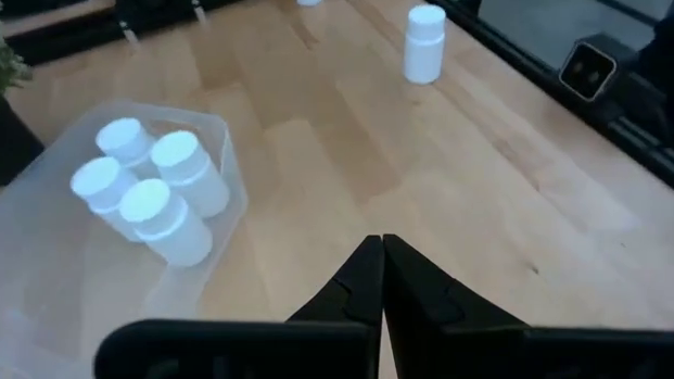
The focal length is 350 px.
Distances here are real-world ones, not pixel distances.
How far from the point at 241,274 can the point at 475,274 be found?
17.8 centimetres

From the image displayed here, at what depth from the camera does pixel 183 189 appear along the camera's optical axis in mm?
274

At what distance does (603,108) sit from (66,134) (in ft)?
1.861

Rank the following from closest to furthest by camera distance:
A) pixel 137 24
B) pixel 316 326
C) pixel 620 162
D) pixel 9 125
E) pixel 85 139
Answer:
pixel 316 326 < pixel 620 162 < pixel 9 125 < pixel 85 139 < pixel 137 24

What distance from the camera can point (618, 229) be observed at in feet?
0.864

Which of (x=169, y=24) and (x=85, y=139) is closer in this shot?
(x=85, y=139)

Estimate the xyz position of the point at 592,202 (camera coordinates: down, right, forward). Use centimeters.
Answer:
(1.1, 20.5, 28.0)

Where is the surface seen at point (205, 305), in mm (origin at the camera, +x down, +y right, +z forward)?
(88, -99, 264)

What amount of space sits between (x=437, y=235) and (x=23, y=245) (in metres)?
0.366

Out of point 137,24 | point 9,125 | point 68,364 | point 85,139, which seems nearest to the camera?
point 68,364

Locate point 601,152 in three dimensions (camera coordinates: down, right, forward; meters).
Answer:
(-0.033, 0.235, 0.308)

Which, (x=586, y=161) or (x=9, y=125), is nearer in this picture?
(x=586, y=161)

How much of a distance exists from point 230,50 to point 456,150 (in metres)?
0.330

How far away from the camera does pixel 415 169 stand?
0.319m

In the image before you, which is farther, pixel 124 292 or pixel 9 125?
pixel 9 125

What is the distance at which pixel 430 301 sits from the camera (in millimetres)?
64

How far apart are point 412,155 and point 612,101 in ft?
0.612

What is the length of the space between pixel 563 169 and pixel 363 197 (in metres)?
0.175

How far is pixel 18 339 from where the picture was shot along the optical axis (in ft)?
0.863

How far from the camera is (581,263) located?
251mm

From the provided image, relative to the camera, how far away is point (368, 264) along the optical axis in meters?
0.082

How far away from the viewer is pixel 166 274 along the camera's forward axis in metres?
0.283

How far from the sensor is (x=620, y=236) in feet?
0.854
